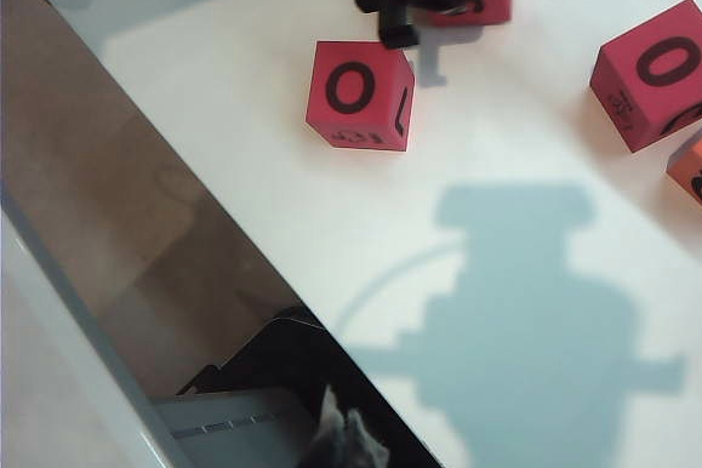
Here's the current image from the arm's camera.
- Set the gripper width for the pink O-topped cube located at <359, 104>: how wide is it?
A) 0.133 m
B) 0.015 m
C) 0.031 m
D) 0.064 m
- D
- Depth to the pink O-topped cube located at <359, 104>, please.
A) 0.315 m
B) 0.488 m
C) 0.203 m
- A
